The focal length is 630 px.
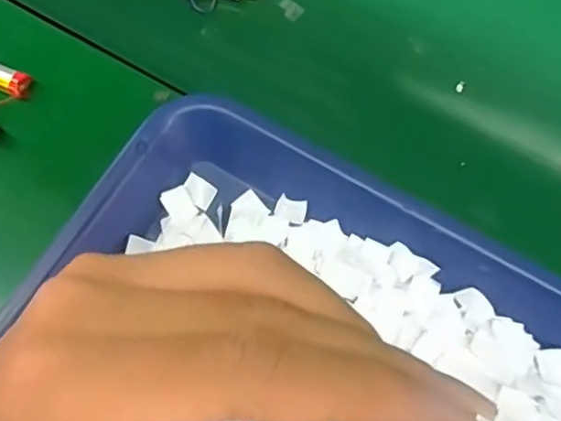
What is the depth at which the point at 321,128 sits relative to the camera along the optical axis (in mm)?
388

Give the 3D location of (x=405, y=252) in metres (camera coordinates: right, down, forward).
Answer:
(0.068, 0.021, 0.355)

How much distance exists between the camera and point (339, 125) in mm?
391

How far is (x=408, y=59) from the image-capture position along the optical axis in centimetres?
41.4

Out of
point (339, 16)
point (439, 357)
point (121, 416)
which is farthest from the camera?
point (339, 16)

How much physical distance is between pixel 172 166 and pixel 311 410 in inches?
10.06

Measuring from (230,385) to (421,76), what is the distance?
0.32 meters

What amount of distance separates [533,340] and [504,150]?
113mm

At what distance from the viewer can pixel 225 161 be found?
0.37 metres

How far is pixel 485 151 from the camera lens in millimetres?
395

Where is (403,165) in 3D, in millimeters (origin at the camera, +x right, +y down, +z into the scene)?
(73, -29, 385)

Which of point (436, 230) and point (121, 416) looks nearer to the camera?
point (121, 416)

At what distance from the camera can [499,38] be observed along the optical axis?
0.42m

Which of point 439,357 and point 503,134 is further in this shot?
point 503,134

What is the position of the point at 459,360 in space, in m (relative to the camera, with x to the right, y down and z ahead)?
(0.090, 0.073, 0.337)

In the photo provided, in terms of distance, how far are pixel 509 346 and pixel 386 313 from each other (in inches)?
2.50

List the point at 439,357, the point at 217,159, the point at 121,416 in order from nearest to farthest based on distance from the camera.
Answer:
the point at 121,416, the point at 439,357, the point at 217,159

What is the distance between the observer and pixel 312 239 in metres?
0.36

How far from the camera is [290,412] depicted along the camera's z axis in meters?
0.13

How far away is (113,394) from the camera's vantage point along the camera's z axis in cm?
13.1

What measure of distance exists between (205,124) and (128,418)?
0.25 m

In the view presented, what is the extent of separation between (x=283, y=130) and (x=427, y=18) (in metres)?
0.14

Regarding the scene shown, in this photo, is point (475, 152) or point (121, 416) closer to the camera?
point (121, 416)
